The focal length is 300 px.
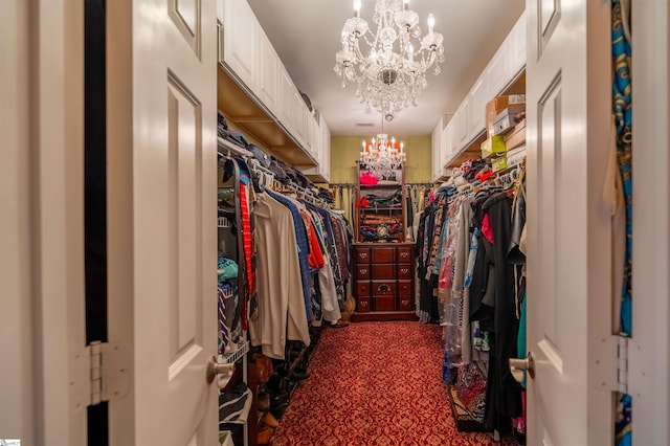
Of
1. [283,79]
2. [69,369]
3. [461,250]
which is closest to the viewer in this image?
[69,369]

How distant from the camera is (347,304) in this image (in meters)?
3.74

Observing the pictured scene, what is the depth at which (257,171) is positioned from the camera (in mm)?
1713

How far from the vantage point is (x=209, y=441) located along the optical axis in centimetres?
79

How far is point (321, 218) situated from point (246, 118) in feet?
3.25

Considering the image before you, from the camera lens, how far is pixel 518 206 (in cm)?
133

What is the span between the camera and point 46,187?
0.38 metres

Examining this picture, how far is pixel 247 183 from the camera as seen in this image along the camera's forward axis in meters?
1.40

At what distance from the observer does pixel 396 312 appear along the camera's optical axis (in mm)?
3881

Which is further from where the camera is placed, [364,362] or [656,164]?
[364,362]

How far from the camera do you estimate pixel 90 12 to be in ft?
1.61

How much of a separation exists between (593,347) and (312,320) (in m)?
1.45

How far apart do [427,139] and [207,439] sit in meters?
4.62

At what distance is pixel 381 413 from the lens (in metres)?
1.94

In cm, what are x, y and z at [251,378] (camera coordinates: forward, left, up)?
(154, 42, -79)

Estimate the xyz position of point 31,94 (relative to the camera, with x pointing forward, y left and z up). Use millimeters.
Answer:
(367, 366, 155)

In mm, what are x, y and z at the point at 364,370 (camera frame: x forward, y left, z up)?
(2531, -249, -1226)

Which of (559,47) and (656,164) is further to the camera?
(559,47)

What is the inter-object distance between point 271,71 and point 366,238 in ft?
9.21

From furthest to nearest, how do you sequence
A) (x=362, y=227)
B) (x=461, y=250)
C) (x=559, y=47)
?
(x=362, y=227) → (x=461, y=250) → (x=559, y=47)

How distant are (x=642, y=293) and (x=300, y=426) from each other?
74.7 inches

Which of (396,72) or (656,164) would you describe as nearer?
(656,164)

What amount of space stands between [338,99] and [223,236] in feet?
8.23
